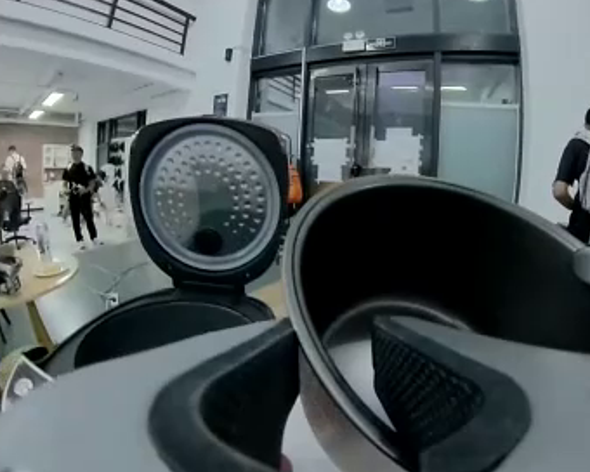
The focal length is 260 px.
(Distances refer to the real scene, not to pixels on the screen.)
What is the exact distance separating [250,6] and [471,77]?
10.509 ft

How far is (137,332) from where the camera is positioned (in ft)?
1.196

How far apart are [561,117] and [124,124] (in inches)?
300.07

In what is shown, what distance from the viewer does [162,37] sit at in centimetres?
301.9

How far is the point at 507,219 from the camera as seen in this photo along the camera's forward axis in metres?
0.136

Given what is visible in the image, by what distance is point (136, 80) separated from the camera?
3.190 m

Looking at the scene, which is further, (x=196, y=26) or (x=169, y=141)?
(x=196, y=26)

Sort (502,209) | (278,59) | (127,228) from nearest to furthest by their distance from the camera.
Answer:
1. (502,209)
2. (278,59)
3. (127,228)

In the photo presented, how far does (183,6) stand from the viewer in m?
3.140

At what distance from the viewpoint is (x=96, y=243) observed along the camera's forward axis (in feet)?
12.125

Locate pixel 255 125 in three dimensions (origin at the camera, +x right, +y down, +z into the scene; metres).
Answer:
(-0.057, -0.152, 0.345)

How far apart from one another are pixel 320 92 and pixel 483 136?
1.993 metres

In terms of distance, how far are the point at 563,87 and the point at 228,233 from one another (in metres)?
2.998

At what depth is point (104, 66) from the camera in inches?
99.20

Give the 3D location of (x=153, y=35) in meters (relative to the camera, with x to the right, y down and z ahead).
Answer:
(-2.190, -2.810, 2.984)

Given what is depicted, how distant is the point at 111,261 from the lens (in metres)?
2.954

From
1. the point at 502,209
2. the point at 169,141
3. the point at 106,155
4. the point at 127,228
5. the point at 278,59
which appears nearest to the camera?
the point at 502,209

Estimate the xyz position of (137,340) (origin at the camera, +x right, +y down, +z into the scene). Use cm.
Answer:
(-23.3, 16.0, 36.4)

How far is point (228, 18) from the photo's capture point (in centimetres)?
305.1

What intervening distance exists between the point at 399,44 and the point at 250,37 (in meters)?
2.184

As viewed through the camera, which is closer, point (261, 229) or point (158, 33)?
point (261, 229)

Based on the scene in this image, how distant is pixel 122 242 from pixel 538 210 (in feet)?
17.429

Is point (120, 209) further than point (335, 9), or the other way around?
point (120, 209)
